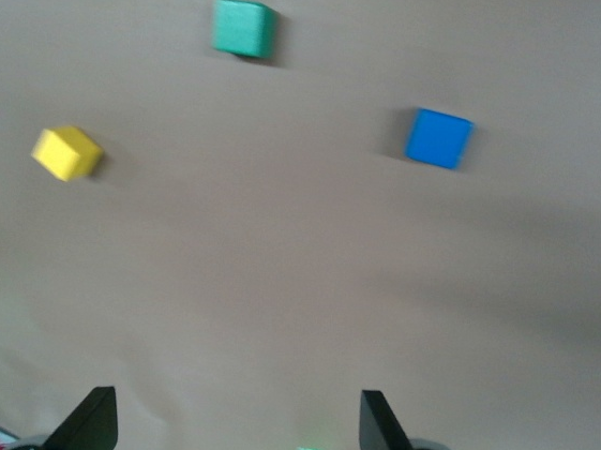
A person facing the same way as the camera: which side of the blue block @ (437,139) is the green cube @ (244,24) on for them, left or right?
Left.
If the green cube @ (244,24) tows the blue block @ (437,139) behind it, which way is the pair heading in the image, left or right?
Left.
A curtain is raised over the photo from its bottom edge. Which of the blue block @ (437,139) or the green cube @ (244,24) gets covered first?
The blue block.
